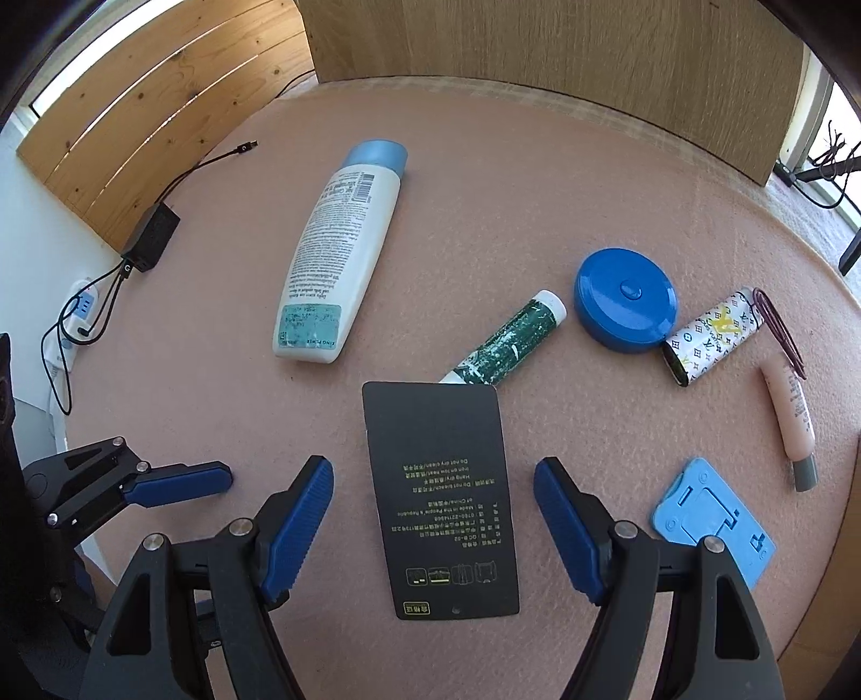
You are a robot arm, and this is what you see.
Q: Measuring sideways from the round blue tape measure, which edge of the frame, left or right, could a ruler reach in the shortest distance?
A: Right.
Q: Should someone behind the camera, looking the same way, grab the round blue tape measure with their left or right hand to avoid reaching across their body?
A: Right.
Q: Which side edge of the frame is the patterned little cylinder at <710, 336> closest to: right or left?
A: Right.
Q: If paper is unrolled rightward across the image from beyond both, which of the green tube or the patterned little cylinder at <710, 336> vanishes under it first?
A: The green tube.
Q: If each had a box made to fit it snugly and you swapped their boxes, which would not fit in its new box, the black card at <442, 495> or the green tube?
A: The black card.
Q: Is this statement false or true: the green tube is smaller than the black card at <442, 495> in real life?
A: True.
